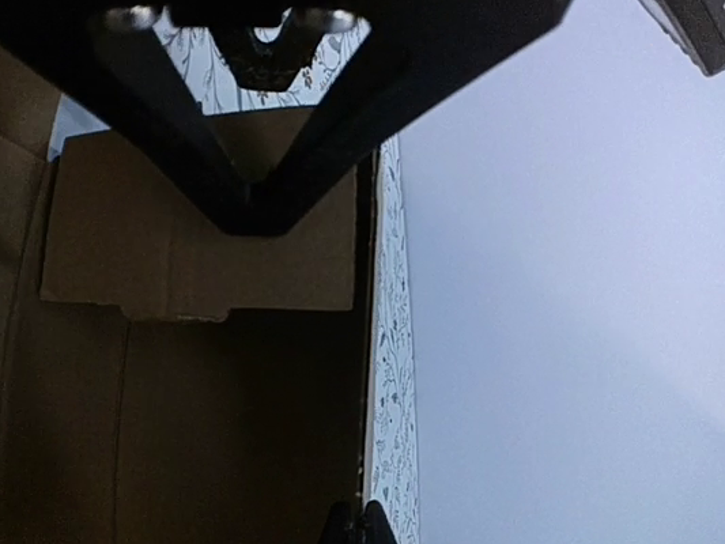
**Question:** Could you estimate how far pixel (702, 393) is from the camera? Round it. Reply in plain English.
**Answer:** The depth of pixel (702, 393) is 57 cm.

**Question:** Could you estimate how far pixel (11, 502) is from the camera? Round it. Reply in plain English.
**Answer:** The depth of pixel (11, 502) is 10 cm.

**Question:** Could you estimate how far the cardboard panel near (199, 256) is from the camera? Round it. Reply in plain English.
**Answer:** The depth of the cardboard panel near (199, 256) is 10 cm.

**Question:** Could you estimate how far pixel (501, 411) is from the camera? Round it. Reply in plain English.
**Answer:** The depth of pixel (501, 411) is 66 cm.

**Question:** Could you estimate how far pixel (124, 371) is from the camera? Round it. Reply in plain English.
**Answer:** The depth of pixel (124, 371) is 14 cm.

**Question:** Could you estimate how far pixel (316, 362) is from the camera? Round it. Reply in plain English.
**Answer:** The depth of pixel (316, 362) is 13 cm.

